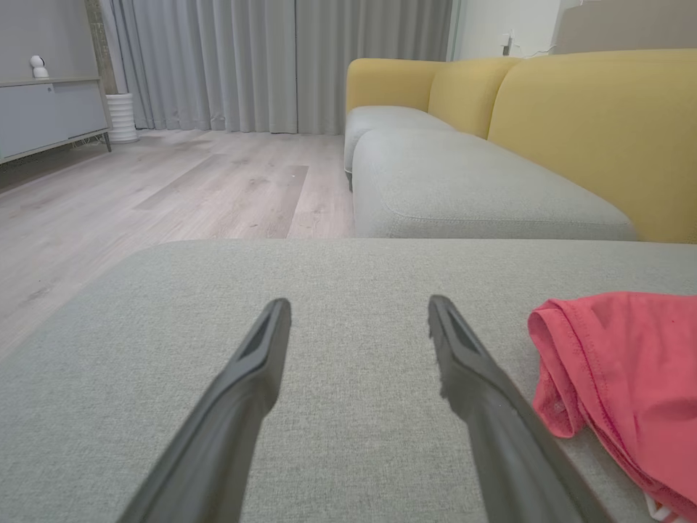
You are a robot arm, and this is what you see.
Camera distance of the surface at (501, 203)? approximately 28.8 in
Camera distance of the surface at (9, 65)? approximately 86.2 in
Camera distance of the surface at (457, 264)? approximately 16.4 in
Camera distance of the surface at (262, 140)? approximately 128.5 in
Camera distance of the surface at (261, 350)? approximately 3.2 in
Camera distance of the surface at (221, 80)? approximately 138.0 in
